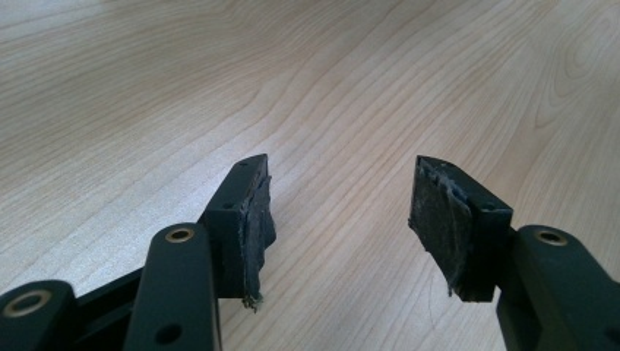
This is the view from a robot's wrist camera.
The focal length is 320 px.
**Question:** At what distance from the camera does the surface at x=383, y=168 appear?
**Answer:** 0.165 metres.

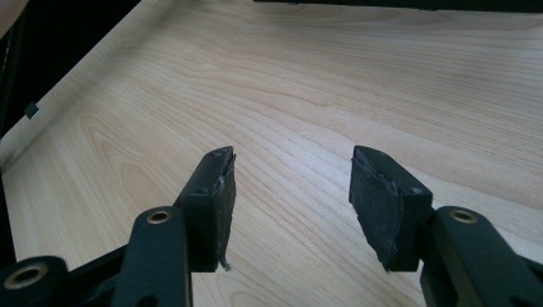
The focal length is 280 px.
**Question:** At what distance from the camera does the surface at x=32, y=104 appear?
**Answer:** 0.451 metres.

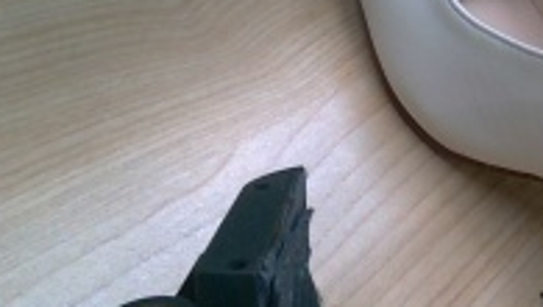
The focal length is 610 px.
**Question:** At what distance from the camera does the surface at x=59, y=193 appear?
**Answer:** 0.155 metres.

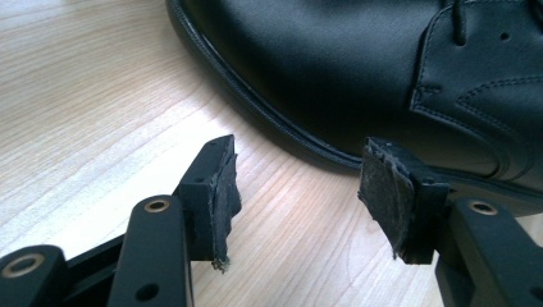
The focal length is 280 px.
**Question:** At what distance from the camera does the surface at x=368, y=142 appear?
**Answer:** 0.101 metres.

